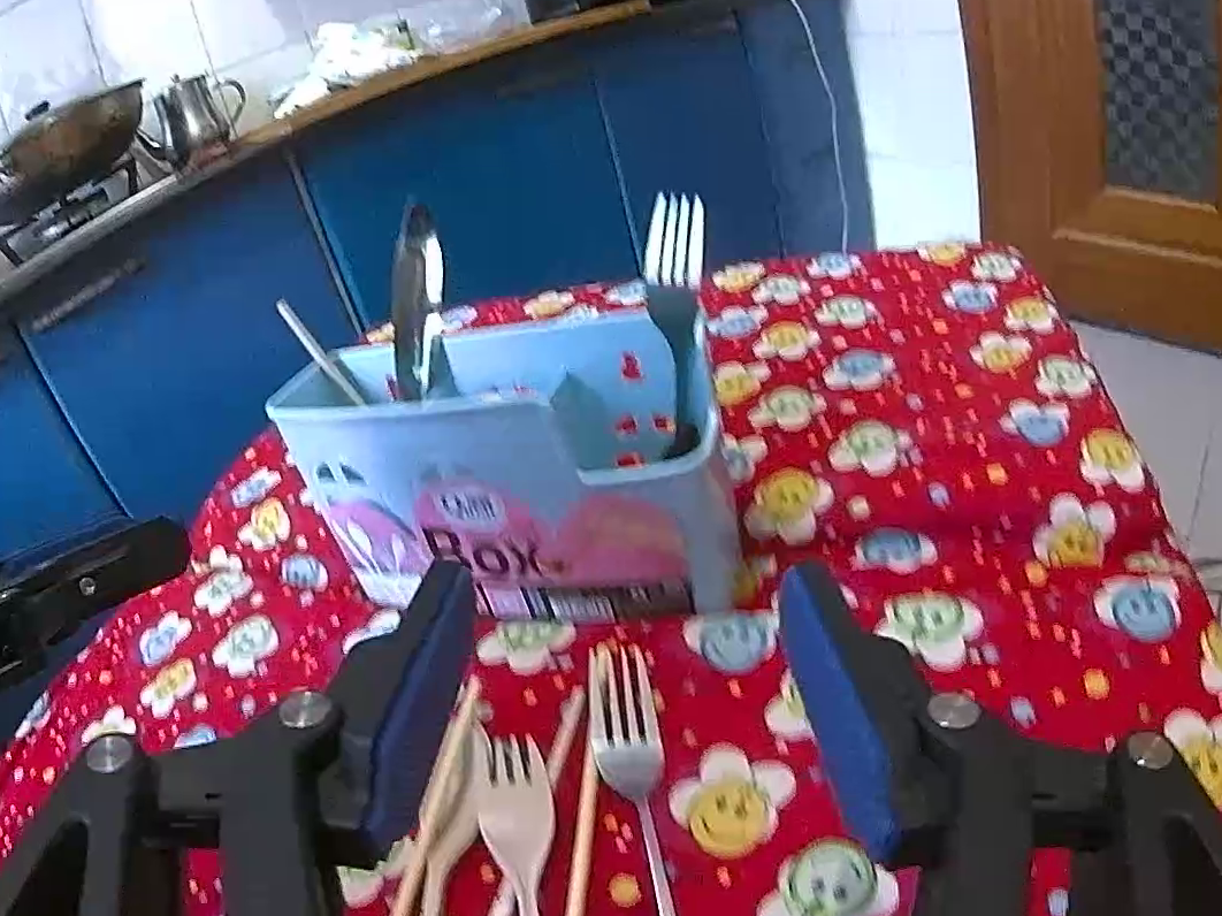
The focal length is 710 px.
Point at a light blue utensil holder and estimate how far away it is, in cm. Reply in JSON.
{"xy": [535, 476], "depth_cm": 25.6}
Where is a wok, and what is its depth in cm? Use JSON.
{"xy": [68, 144], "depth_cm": 64.1}
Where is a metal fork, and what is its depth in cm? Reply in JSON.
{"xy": [624, 725], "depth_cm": 23.4}
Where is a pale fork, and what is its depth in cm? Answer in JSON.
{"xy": [676, 231], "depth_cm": 26.6}
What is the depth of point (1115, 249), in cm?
117.9
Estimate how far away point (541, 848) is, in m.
0.19
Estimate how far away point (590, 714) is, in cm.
23.7
